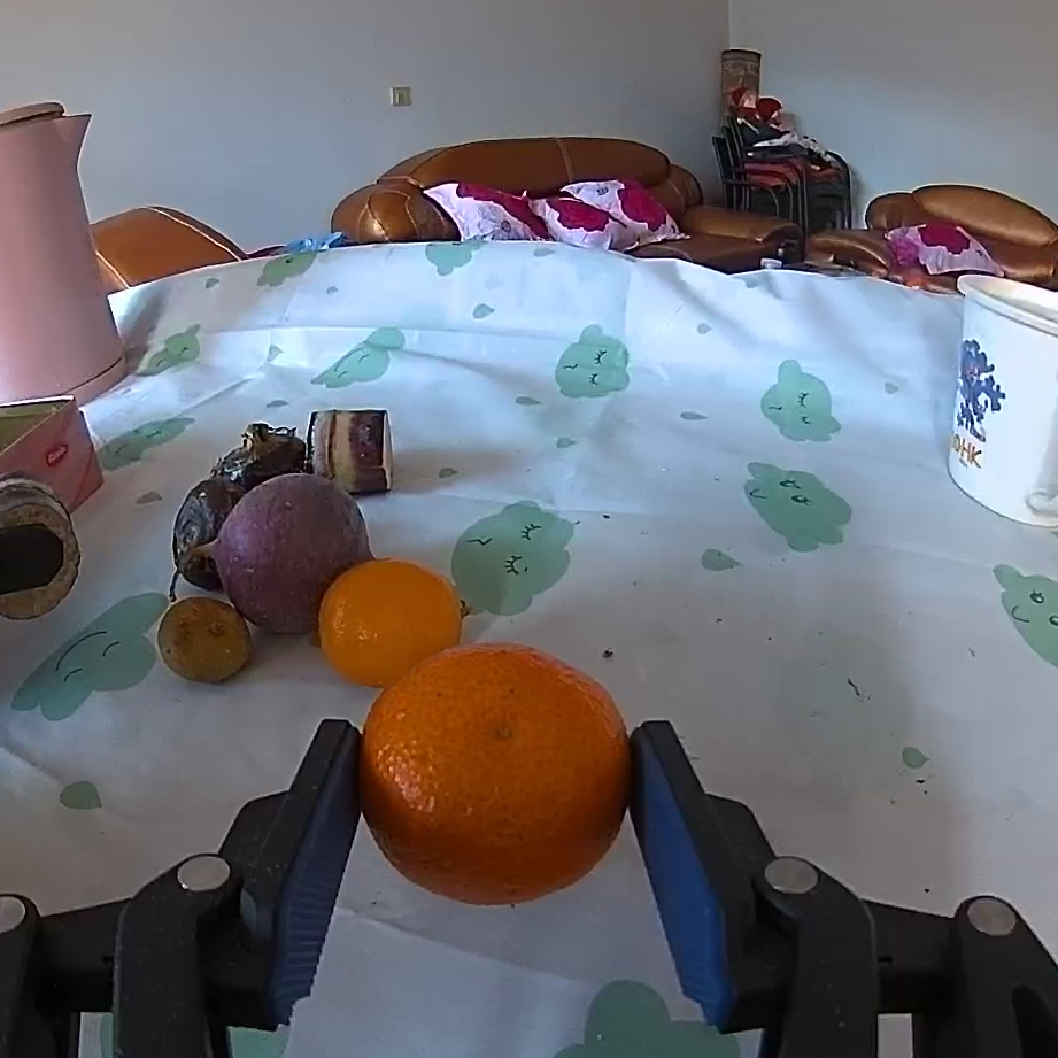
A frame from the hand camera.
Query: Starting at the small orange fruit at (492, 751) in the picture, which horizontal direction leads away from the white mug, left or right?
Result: left
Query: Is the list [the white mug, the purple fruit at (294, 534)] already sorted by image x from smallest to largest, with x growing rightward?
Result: no
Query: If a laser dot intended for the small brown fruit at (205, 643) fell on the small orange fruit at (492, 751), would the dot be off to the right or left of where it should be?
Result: right
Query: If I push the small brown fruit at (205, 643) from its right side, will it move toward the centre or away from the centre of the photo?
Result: away from the centre
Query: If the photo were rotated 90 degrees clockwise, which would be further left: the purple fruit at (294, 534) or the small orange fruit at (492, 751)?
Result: the small orange fruit
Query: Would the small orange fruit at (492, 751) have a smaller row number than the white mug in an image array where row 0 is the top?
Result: no
